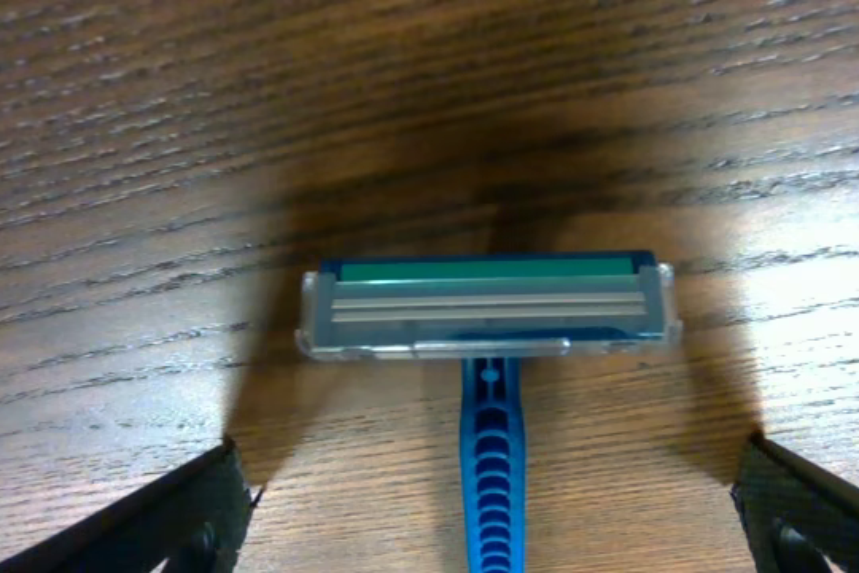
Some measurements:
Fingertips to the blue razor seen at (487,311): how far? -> 0.046 metres
